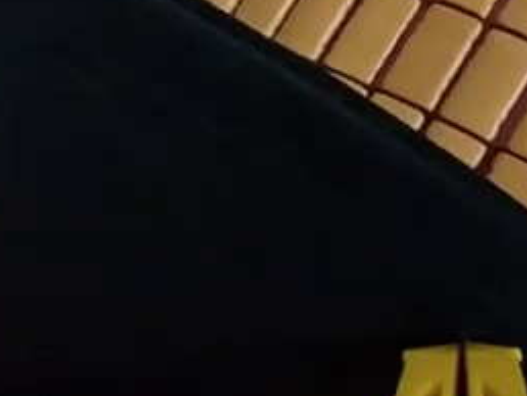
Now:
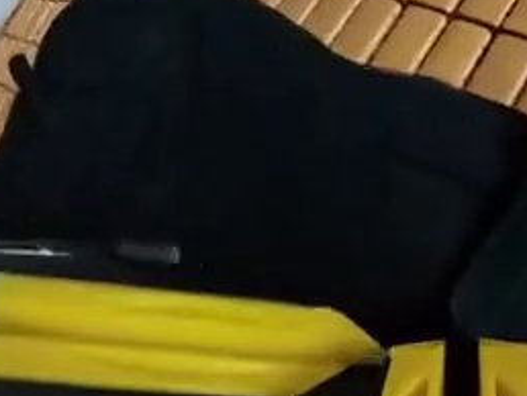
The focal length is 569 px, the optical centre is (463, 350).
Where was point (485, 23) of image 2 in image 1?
out of view
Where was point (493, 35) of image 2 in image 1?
out of view
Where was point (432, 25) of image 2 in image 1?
out of view
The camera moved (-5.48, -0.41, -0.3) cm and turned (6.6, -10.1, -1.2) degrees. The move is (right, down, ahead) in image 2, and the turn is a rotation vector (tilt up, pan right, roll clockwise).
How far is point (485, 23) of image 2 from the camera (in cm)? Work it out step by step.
Match in image 1: out of view, so can't triangulate
Estimated depth ~ 23.8 cm
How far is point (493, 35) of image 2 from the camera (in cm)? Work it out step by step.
Match in image 1: out of view, so can't triangulate
Estimated depth ~ 23.8 cm
